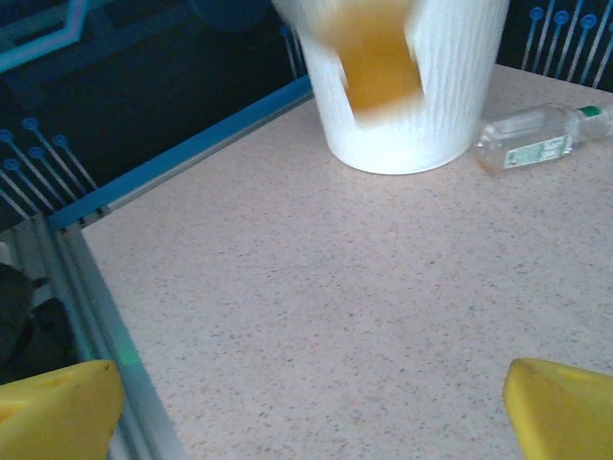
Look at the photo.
Prompt: the depth at the point at <211, 14> in cm? Just the number.
Response: 62.5

Prompt: In this picture, how far from the camera is the point at <244, 393> in cm? Just the number.
Response: 34.9

Prompt: How far off is the point at <384, 131> from whoever took this picture in cm? Just the number.
Response: 46.6

Prompt: If I'm looking through this camera, how far away is the point at <588, 416> in cm? Just the number.
Response: 6.7

Prompt: How far from the camera would you say the point at <462, 357> is in cm? Just the number.
Response: 33.5

